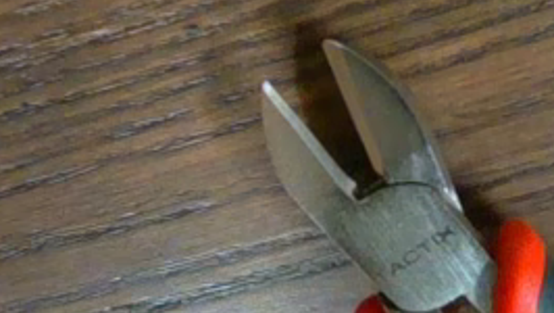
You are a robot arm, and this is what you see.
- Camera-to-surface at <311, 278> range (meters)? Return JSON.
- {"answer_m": 0.085}
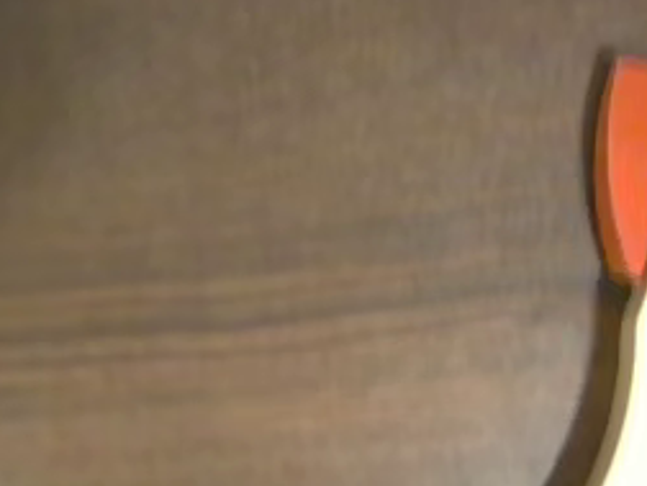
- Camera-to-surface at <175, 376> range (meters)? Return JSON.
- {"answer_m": 0.301}
